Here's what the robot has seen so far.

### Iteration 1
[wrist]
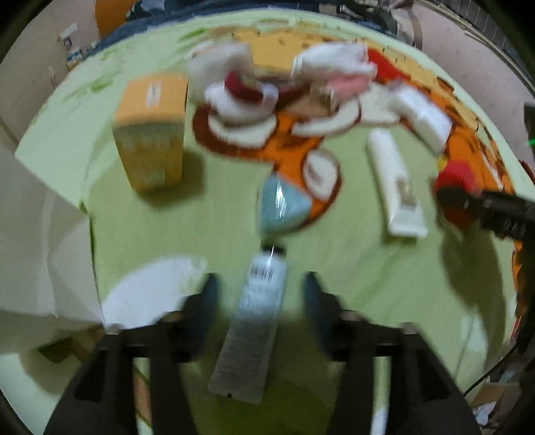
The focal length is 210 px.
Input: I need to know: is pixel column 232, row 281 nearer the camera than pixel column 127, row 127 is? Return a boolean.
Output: False
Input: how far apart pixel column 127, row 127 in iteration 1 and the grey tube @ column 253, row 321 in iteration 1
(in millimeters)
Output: 133 millimeters.

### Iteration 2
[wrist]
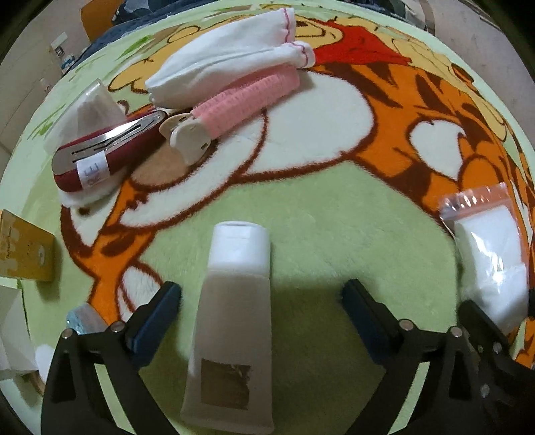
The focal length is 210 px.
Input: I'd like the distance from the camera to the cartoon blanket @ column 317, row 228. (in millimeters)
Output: 103 millimeters.
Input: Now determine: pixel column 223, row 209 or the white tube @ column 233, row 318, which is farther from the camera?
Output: Pixel column 223, row 209.

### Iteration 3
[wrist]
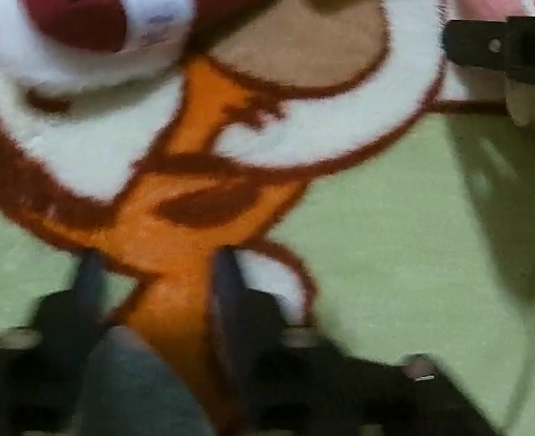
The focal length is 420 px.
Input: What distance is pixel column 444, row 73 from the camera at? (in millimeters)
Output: 151 millimeters.
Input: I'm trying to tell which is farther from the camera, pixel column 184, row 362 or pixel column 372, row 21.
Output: Pixel column 372, row 21.

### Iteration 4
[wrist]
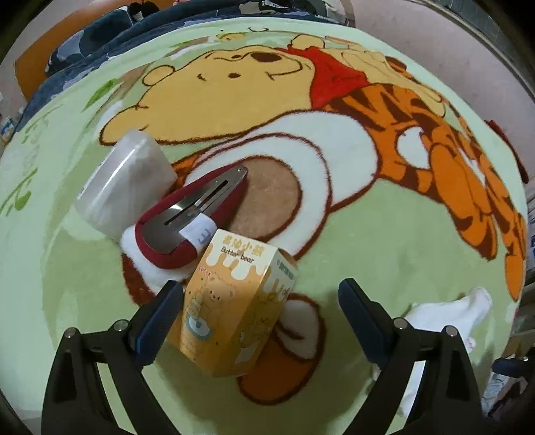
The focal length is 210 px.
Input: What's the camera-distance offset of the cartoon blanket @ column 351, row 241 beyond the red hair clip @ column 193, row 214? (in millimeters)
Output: 24 millimeters.
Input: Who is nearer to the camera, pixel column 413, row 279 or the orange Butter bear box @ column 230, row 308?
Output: The orange Butter bear box @ column 230, row 308.
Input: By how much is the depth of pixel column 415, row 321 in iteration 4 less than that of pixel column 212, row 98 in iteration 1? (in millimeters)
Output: 61 millimeters.
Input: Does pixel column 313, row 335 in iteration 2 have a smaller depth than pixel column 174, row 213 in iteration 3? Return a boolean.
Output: True
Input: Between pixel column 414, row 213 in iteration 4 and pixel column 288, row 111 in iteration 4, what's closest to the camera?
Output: Pixel column 414, row 213 in iteration 4.
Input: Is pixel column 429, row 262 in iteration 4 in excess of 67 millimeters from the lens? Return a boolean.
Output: True
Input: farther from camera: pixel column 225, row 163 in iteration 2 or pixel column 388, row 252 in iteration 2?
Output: Pixel column 225, row 163 in iteration 2.
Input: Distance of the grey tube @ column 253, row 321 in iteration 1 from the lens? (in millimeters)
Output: 112 millimeters.
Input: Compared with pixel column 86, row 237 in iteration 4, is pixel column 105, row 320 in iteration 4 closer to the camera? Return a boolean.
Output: True
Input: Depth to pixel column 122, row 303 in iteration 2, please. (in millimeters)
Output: 96 millimeters.
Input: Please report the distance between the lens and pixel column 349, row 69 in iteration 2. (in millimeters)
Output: 144 millimeters.
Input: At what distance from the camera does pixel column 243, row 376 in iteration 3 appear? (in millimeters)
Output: 83 millimeters.
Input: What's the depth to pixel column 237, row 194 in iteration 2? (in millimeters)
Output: 113 millimeters.
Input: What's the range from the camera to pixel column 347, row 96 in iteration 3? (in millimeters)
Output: 139 millimeters.
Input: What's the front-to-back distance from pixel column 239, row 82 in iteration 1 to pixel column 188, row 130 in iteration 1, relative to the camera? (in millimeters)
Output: 32 millimeters.
